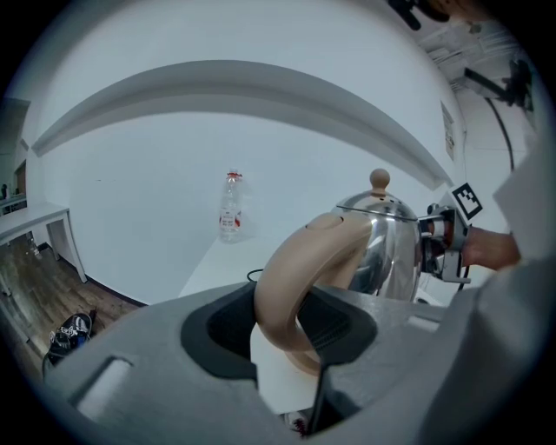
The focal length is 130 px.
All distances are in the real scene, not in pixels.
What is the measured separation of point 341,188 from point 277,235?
407mm

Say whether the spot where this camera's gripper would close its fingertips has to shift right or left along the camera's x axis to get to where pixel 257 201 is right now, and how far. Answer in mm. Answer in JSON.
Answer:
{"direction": "left", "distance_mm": 99}

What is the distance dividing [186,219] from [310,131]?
69.9 centimetres

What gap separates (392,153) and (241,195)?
930 millimetres

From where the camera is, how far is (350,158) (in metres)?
0.583

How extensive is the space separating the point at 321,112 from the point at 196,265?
0.980m

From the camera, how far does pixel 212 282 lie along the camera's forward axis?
0.981 feet

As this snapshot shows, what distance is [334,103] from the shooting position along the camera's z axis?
1.506 feet

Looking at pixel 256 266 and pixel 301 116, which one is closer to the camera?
pixel 256 266

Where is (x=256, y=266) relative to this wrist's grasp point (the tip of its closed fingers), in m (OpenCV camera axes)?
(-0.077, 0.094, 0.295)

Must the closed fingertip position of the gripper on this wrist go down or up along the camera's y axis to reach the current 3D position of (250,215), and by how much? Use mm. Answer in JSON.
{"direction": "up", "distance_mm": 75}

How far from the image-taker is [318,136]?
20.92 inches

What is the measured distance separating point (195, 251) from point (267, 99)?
786 mm

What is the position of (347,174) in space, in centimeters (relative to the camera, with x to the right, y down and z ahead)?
(35.1, -23.8, 60.3)

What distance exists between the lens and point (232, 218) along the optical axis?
19.24 inches

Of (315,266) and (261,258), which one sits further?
(261,258)

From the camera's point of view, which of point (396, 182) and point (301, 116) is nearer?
point (301, 116)

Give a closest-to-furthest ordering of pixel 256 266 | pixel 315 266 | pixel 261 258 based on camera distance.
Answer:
pixel 315 266
pixel 256 266
pixel 261 258

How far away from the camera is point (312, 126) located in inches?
20.26

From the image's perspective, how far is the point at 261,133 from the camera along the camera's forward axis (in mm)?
494

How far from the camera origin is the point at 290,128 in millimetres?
505

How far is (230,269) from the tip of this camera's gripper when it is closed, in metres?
0.309

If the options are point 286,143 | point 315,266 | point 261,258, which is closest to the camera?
point 315,266

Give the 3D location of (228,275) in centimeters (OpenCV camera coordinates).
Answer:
(-14.0, 15.4, 33.6)

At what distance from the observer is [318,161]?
564mm

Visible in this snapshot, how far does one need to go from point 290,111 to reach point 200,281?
0.717 meters

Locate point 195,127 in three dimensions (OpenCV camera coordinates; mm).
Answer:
(-352, -401, 435)
